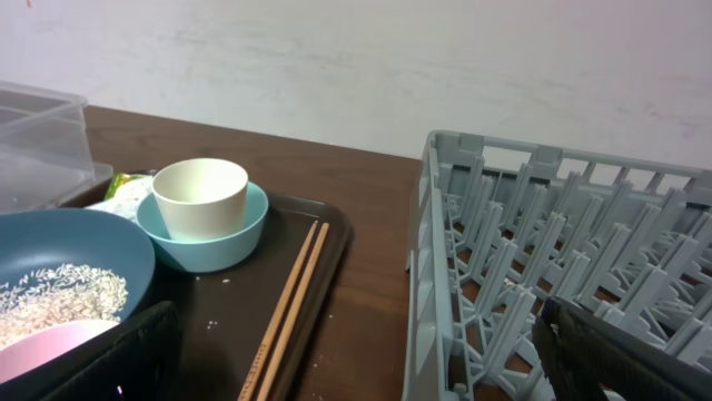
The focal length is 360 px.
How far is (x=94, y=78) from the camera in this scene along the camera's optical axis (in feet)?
2.161

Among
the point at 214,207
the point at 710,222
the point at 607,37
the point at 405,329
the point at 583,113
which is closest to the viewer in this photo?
the point at 214,207

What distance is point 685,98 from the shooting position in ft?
1.650

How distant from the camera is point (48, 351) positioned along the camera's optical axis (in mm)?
166

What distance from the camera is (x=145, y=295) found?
24.1 cm

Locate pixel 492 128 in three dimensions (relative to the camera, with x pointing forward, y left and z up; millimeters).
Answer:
(570, -221, 111)

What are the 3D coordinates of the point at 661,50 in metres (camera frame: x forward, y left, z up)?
(0.483, -0.416, 0.200)

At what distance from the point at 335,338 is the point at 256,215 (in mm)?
145

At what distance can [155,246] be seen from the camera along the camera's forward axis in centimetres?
29.9

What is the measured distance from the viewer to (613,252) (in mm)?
331

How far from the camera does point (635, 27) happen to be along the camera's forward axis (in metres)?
0.476

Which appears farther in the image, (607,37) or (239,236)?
(607,37)

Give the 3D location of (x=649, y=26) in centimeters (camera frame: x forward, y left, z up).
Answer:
(47.3, -39.2, 22.8)

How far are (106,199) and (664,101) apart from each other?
0.730 meters

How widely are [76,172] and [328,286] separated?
13.30 inches

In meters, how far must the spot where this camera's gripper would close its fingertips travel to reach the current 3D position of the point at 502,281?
0.222

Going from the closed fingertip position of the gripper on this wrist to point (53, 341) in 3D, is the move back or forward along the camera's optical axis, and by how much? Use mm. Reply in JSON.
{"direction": "forward", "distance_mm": 72}

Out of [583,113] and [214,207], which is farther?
[583,113]

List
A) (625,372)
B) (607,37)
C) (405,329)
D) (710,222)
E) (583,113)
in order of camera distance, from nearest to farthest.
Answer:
(625,372), (405,329), (710,222), (607,37), (583,113)

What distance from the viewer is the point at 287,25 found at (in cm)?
55.5

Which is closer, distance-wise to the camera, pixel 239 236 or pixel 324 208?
pixel 239 236

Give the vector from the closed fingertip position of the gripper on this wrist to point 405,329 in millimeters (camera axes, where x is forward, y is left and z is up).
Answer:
(208, -44, -75)

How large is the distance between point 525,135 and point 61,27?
0.808m

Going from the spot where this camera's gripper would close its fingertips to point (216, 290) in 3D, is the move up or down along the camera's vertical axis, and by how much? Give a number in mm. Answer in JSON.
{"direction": "down", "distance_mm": 45}

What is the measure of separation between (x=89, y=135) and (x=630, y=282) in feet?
2.491

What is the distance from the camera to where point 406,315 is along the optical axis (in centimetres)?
31.5

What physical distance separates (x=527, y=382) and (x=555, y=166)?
0.961ft
